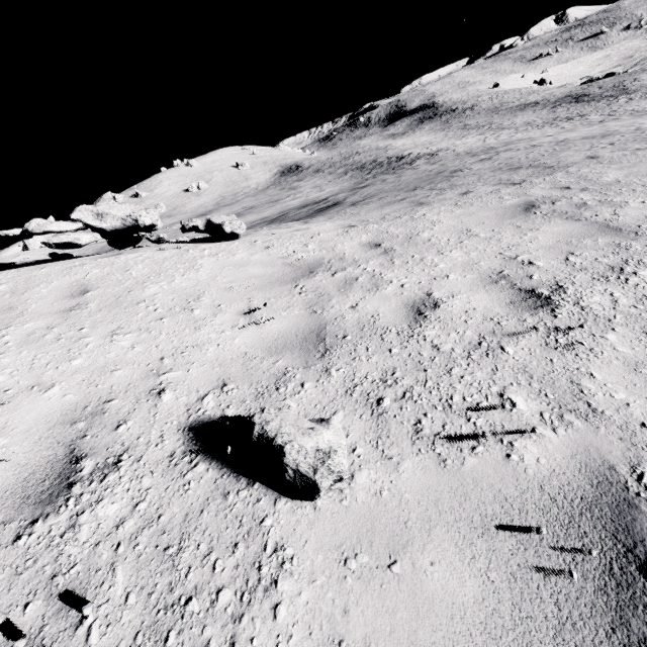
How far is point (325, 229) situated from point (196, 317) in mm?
3482

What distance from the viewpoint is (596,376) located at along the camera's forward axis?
7.21ft

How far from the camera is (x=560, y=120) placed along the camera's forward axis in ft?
151

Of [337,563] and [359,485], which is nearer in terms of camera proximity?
[337,563]

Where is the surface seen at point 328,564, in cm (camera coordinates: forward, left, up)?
(157, -2, -117)

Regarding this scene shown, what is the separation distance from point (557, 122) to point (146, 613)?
204ft

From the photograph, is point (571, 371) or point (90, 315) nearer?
point (571, 371)

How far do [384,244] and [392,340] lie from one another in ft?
9.22

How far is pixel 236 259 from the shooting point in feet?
16.7

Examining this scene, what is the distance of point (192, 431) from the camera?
99.5 inches

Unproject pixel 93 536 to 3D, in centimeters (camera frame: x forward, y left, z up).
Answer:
(193, 137, -127)

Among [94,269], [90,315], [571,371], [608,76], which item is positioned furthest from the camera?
[608,76]

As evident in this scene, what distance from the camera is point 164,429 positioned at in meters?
2.54

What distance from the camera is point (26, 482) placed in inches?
86.1

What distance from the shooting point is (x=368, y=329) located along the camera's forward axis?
3.28 meters

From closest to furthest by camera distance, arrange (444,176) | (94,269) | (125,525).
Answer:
(125,525) → (94,269) → (444,176)

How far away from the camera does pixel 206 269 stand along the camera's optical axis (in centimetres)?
479

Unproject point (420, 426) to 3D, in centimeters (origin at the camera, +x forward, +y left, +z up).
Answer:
(214, -64, -68)

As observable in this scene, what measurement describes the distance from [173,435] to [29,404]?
1.35m

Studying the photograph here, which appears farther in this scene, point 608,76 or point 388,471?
point 608,76

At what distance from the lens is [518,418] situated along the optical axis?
204 cm

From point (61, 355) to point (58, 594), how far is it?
7.39 feet

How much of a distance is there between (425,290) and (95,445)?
3.41m
